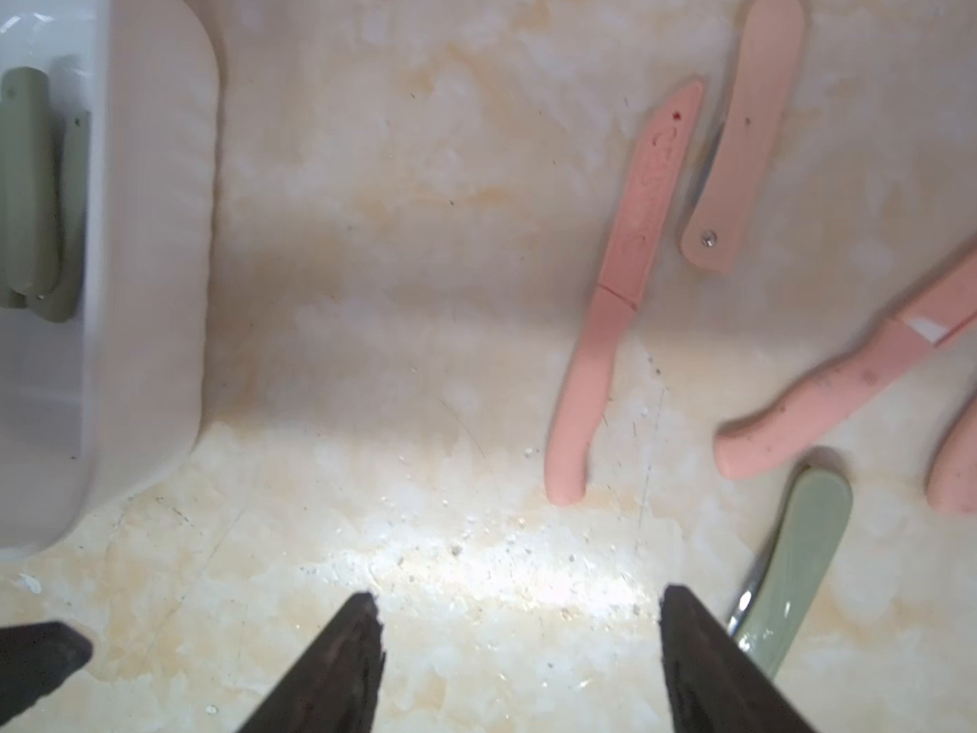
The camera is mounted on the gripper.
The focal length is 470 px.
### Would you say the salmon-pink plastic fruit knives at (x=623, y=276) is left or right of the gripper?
right

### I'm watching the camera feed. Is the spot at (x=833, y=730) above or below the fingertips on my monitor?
below

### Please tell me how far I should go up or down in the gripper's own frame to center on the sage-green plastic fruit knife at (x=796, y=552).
down by 62 millimetres

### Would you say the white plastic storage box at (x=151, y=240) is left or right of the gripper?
left

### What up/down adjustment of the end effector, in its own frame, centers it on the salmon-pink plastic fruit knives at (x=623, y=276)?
up by 29 millimetres

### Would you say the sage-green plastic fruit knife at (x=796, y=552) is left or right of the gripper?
right

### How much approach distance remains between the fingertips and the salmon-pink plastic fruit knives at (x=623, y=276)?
131 millimetres

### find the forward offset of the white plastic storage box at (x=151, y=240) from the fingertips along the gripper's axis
128 millimetres

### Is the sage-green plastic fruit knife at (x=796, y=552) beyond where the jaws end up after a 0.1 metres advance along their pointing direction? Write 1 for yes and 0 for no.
0

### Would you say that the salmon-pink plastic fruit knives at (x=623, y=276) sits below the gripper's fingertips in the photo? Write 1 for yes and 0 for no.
0

